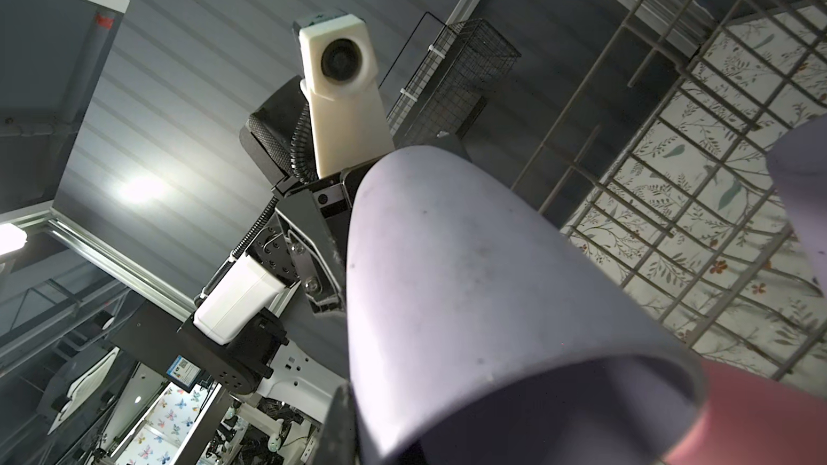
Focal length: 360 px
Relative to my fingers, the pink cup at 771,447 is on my right.
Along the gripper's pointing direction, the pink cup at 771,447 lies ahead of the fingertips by 5.9 cm.
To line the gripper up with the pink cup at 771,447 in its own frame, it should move 21.6 cm to the right and 11.0 cm down.
